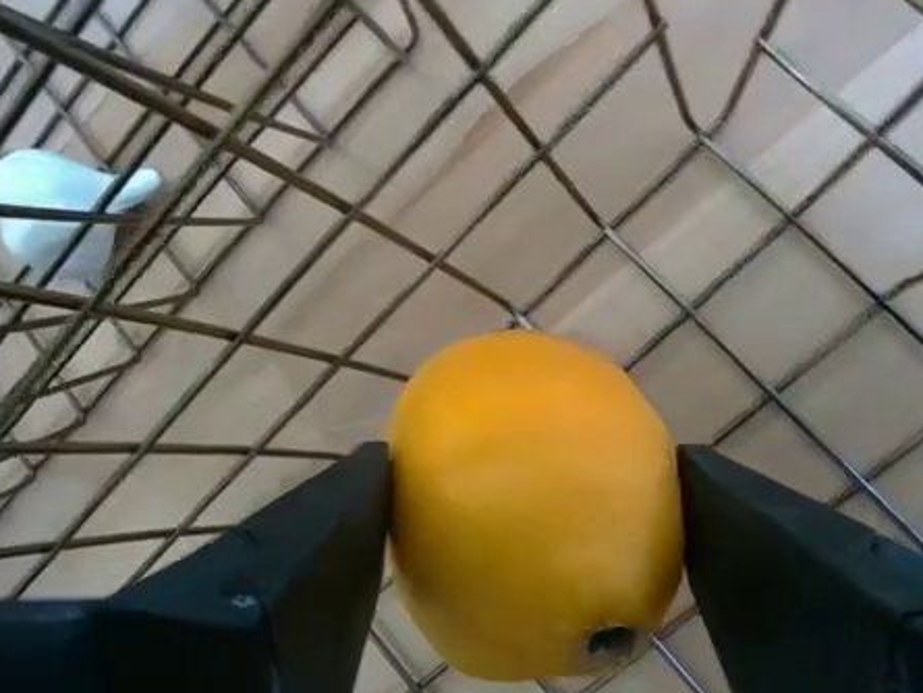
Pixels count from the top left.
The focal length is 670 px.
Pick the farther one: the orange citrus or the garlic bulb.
the garlic bulb
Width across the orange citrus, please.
It's about 4.1 cm across.
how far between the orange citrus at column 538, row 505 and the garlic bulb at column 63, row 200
Around 16.5 cm, point to point.
